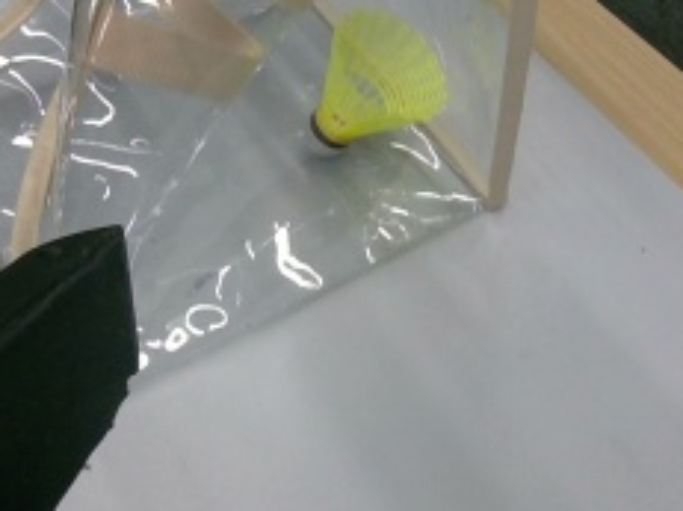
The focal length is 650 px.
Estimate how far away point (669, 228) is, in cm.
35.3
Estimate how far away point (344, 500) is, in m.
0.268
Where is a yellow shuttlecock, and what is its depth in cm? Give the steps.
Location: (382, 81)
Opposite edges: (353, 10), (388, 132)
Apparent size = √((388 − 353)² + (132 − 10)²) = 127 px
True size ≈ 6.4 cm
Depth = focal length × true size / apparent size = 650 × 6.4 / 127 = 32.8 cm
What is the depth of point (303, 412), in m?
0.287
